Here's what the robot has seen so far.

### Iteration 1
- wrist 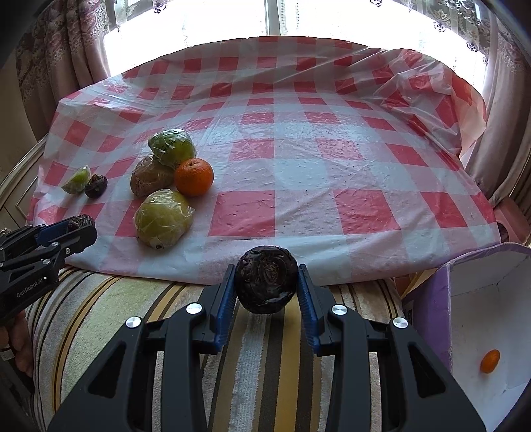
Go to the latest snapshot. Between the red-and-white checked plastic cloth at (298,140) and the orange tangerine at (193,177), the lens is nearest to the orange tangerine.

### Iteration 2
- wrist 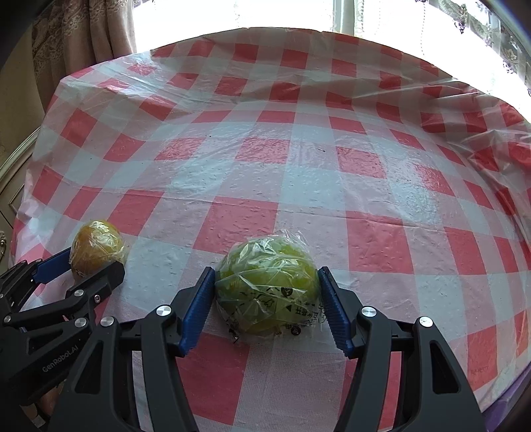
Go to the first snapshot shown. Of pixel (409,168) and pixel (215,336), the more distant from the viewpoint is pixel (409,168).

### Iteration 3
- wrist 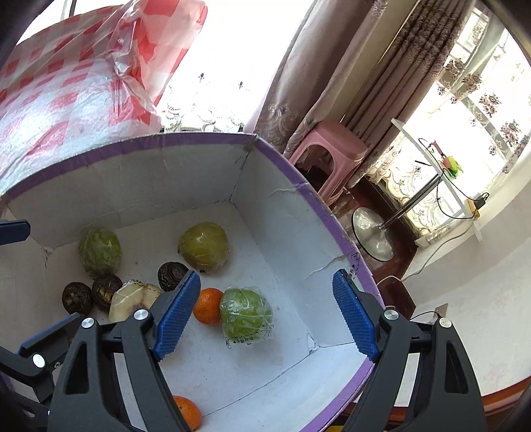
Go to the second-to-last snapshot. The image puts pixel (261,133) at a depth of 25.4 centimetres.
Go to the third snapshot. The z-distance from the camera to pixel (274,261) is 25.1 centimetres.
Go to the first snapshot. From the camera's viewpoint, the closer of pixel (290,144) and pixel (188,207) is pixel (188,207).
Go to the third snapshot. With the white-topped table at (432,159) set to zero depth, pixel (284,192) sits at -41.5 centimetres.
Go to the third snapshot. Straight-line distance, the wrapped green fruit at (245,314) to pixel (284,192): 12.7 centimetres.
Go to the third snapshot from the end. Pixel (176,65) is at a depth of 45.1 centimetres.
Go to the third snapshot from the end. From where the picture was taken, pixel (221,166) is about 23.2 centimetres away.
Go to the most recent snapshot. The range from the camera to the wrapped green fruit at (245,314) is 16.6 centimetres.
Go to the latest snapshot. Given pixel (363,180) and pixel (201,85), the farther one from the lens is pixel (363,180).
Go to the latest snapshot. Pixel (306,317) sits 22.4 centimetres from the camera.
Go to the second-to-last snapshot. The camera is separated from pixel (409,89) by 29.7 centimetres.
